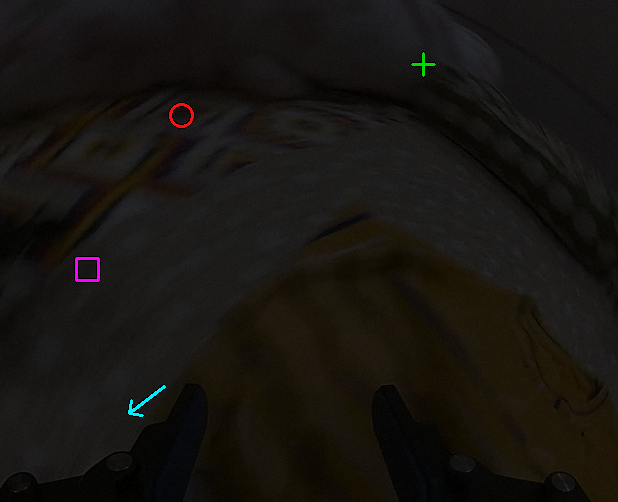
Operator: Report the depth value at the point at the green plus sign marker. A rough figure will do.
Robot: 53 centimeters.
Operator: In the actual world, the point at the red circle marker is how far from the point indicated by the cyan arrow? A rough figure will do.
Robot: 30 centimeters.
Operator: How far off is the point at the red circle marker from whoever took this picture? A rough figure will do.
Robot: 35 centimeters.
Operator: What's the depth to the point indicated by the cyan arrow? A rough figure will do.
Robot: 14 centimeters.
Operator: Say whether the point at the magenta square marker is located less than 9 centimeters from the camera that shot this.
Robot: No.
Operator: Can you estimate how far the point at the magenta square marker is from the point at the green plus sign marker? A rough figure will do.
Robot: 57 centimeters.
